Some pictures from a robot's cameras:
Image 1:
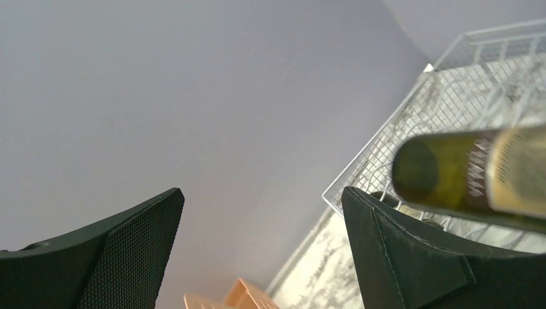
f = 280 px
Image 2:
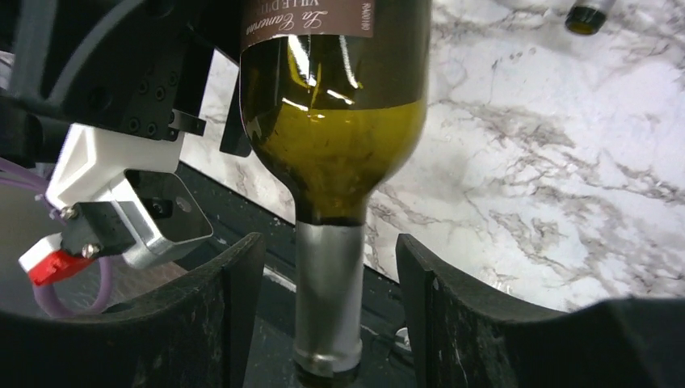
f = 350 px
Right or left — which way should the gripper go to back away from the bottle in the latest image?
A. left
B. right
A. left
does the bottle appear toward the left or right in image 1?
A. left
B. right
B. right
